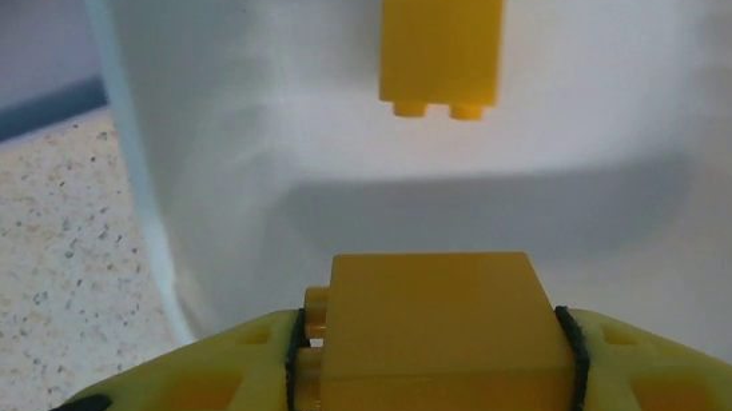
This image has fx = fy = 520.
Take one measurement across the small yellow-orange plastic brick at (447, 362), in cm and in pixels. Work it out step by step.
Actual size ≈ 3.7 cm
Edge pixels: (321, 362), (573, 362)
Apparent size = 573 - 321 = 252 px
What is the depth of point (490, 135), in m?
0.171
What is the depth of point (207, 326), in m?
0.124
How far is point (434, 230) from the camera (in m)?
0.179
